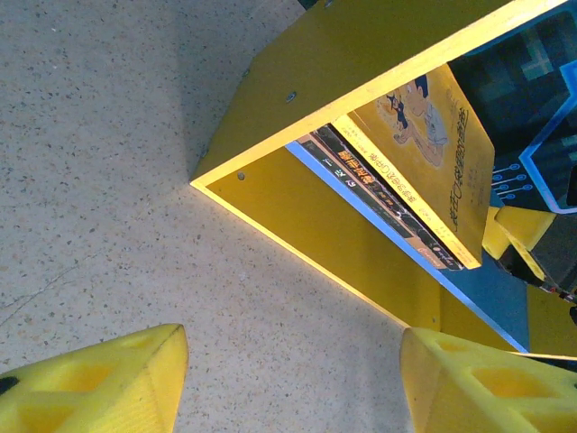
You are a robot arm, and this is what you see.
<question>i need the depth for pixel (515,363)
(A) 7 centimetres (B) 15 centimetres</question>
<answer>(A) 7 centimetres</answer>
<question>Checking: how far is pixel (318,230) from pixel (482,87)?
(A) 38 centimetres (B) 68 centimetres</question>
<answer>(A) 38 centimetres</answer>
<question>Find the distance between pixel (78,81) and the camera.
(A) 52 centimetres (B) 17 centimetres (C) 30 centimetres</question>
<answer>(C) 30 centimetres</answer>
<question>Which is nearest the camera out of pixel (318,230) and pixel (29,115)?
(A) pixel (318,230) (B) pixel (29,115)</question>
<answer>(B) pixel (29,115)</answer>
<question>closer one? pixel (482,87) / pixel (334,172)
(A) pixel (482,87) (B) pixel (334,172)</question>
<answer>(B) pixel (334,172)</answer>
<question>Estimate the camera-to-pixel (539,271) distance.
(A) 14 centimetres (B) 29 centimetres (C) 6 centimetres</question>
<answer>(B) 29 centimetres</answer>
